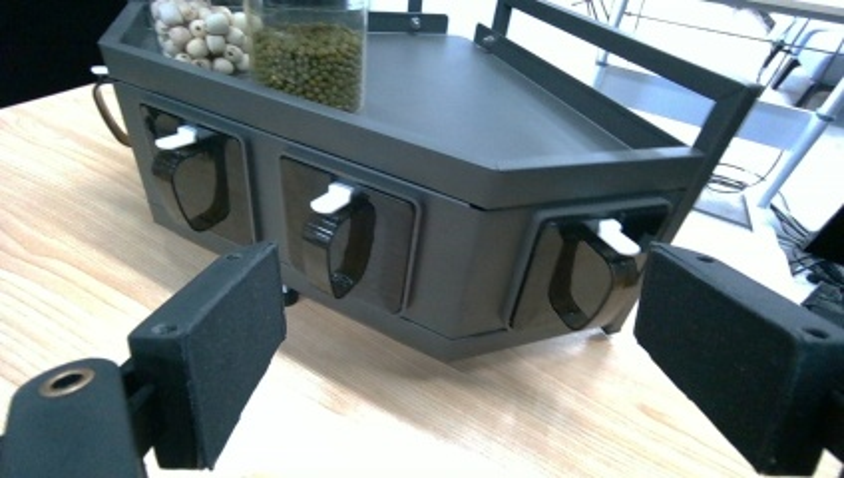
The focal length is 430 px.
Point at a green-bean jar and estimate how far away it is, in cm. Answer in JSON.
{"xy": [309, 32], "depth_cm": 21.6}
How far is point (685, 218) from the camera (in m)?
0.248
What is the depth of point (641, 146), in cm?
25.6
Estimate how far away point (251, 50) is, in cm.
23.2
